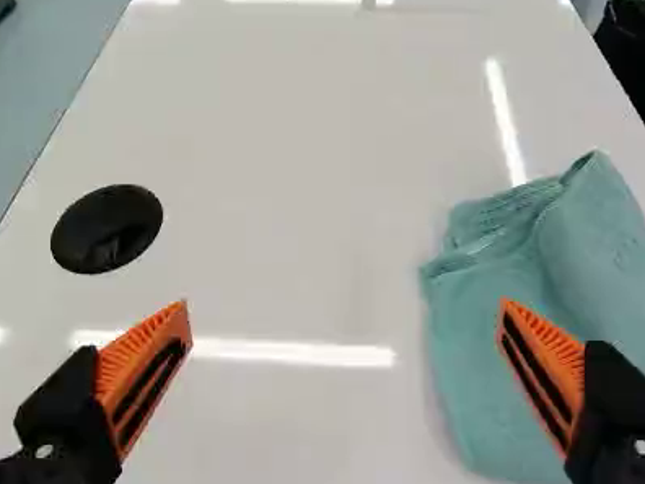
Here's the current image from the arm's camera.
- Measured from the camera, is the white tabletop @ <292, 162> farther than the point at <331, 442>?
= yes
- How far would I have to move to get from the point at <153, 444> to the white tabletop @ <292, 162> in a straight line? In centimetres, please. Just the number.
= 24.3
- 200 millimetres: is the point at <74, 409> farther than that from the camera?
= no
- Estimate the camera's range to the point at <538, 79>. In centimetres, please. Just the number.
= 41.5
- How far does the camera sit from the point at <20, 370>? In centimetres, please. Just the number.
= 27.7
